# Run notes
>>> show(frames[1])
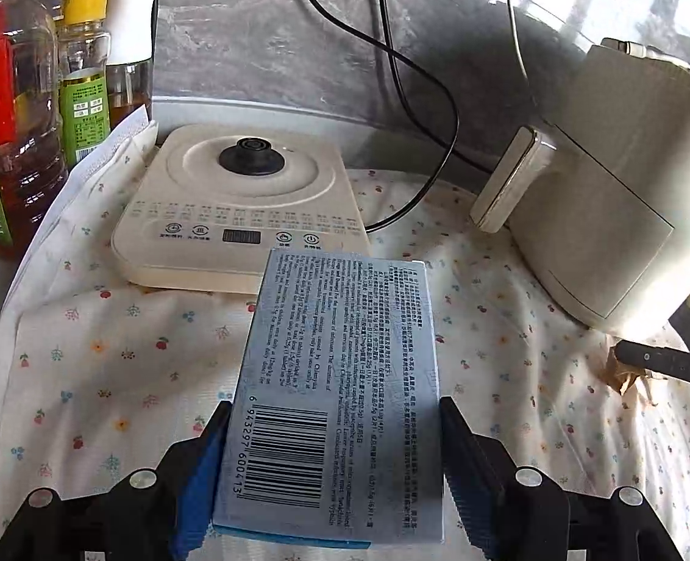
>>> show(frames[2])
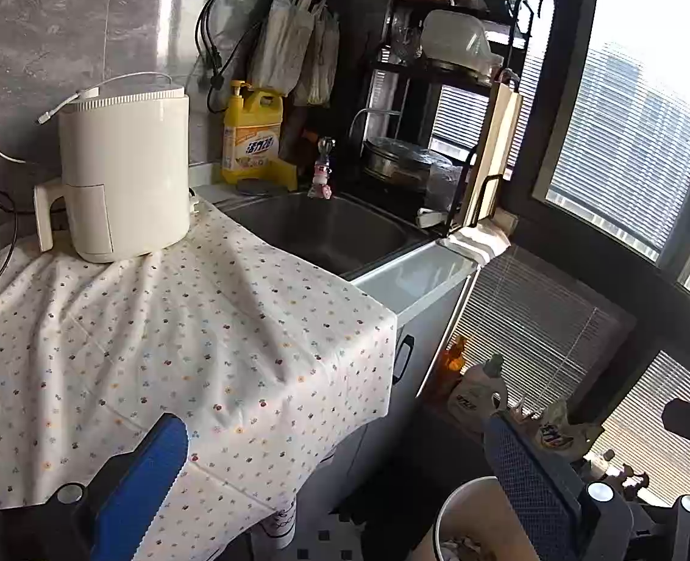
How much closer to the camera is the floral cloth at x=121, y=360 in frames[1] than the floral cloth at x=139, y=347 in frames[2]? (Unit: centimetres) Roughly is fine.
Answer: 21 cm
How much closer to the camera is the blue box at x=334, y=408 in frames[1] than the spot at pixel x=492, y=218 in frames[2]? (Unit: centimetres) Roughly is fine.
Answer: 76 cm
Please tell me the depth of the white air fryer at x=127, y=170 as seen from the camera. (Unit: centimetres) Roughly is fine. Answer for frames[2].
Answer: approximately 44 cm
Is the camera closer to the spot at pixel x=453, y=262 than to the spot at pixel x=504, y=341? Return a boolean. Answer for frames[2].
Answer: true
